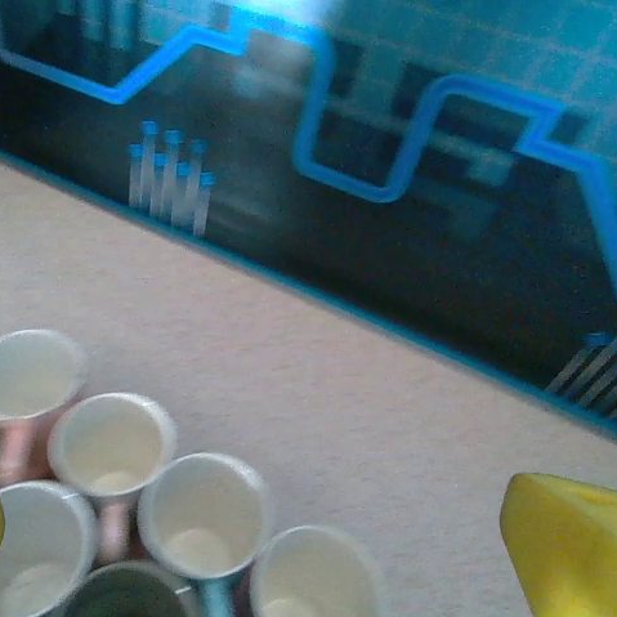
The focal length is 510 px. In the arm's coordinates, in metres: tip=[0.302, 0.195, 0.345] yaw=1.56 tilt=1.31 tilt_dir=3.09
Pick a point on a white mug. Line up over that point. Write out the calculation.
White mug: pixel (313, 572)
Where the gripper would land: below the picture
Gap right in the picture ≈ 0.086 m
Gap up in the picture ≈ 0.090 m
Picture right, in the arm's axes = (cos(yaw), sin(yaw)) = (cos(1.56), sin(1.56)) = (0.011, 1.000)
Picture up, in the arm's axes = (-sin(yaw), cos(yaw)) = (-1.000, 0.011)
Move = gap right × picture right + gap up × picture up = 0.086 × (0.011, 1.000) + 0.090 × (-1.000, 0.011) = (-0.089, 0.087) m
New position = tip + move = (0.302, 0.195) + (-0.089, 0.087) = (0.213, 0.282) m
Length of the move = √((-0.089)² + 0.087²) = 0.124 m
Already lined up (within 0.02 m)? 0.124 ≥ 0.02, so no
